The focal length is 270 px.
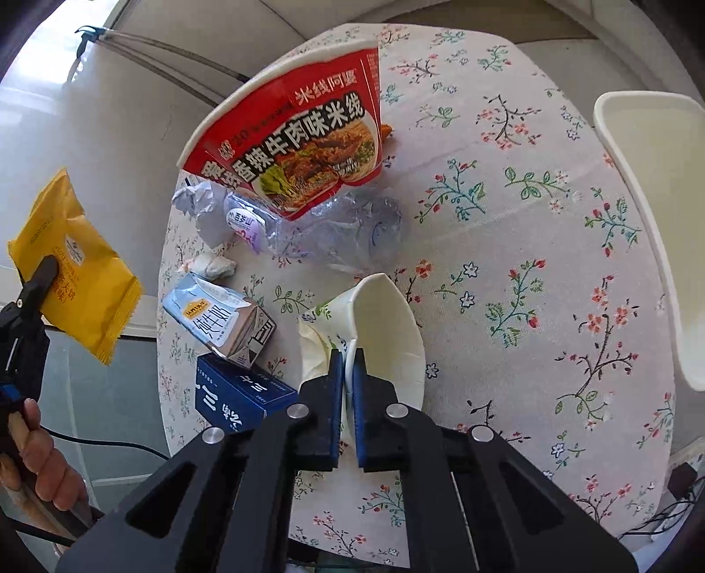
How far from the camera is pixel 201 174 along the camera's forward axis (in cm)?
14.9

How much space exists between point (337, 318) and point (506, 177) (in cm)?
13.7

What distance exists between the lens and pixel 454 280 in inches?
6.08

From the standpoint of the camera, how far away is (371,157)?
5.94 inches

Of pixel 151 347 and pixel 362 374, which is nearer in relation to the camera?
pixel 362 374

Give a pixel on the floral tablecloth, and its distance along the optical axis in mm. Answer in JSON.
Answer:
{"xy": [529, 265], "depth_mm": 130}

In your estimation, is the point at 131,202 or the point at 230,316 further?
the point at 131,202

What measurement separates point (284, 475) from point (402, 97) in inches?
10.39

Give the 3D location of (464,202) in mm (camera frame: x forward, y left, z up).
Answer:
(155, -74, 56)

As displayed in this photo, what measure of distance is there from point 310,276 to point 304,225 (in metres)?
0.059

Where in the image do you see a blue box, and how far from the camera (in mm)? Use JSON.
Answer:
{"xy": [238, 397], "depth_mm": 184}

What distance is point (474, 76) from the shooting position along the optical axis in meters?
0.156

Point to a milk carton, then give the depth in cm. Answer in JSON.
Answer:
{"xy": [220, 322], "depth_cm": 21.6}

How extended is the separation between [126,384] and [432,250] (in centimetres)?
61.5

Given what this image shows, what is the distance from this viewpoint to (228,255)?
0.287 metres

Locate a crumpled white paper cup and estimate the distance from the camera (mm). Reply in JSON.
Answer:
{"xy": [388, 326], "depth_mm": 146}

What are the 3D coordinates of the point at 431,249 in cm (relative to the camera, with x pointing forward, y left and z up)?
(16.5, -5.3, 2.7)

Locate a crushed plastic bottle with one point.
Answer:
[335,234]

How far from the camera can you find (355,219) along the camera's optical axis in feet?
0.464

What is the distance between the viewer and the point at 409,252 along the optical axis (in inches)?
6.79

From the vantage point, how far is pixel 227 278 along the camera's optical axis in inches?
10.96

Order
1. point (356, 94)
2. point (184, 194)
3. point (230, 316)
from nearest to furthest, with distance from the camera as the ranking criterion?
point (356, 94)
point (230, 316)
point (184, 194)

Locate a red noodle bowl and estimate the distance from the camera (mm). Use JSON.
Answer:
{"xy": [300, 137], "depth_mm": 126}
